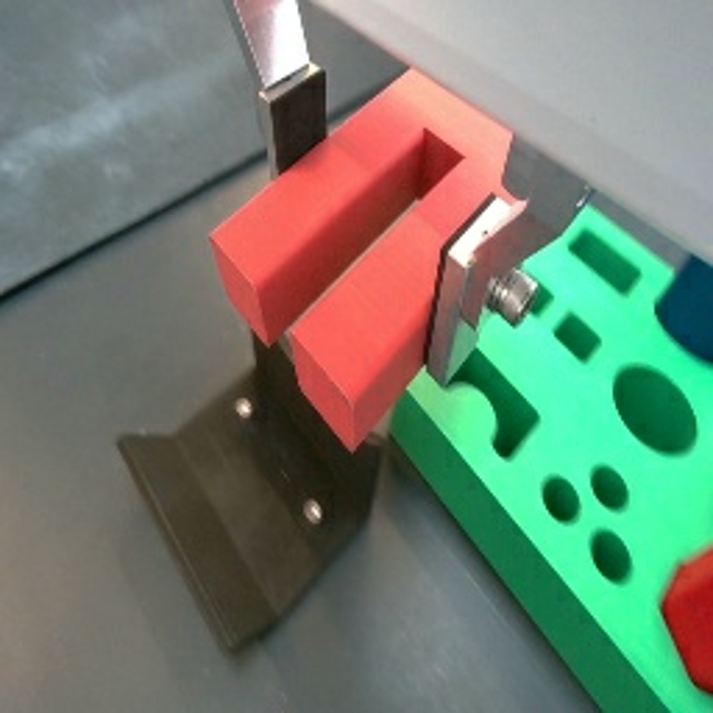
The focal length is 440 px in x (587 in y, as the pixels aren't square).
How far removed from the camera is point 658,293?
32.9 centimetres

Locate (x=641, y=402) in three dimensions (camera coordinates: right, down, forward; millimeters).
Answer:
(211, 25, 310)

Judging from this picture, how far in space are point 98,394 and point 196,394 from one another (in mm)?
70

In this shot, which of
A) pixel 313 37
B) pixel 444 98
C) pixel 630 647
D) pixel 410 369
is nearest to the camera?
pixel 410 369

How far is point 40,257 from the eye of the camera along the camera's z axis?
35.4 centimetres

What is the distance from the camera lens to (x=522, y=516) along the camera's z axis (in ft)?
0.78

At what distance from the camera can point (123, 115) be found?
385 millimetres

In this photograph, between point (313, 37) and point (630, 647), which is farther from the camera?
point (313, 37)

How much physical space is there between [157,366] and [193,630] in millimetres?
150

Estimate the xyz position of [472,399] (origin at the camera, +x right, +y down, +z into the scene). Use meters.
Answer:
(0.077, 0.020, 0.272)

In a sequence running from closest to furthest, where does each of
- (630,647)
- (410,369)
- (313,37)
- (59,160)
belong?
(410,369) < (630,647) < (59,160) < (313,37)

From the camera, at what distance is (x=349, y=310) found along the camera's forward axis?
128mm

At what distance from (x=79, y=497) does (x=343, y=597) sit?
0.579 ft

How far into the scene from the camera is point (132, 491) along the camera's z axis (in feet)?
0.93

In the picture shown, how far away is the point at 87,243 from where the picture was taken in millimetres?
371

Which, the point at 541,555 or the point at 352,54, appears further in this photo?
the point at 352,54

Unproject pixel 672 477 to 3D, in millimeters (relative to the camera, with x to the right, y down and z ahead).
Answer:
(193, 54, 256)

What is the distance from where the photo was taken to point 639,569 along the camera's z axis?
229mm

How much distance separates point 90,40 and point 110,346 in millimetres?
208

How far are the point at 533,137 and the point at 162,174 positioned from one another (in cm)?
40.2

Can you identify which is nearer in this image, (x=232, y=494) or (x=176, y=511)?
(x=176, y=511)

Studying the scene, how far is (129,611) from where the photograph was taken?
249 mm

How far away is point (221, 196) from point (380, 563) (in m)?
0.30
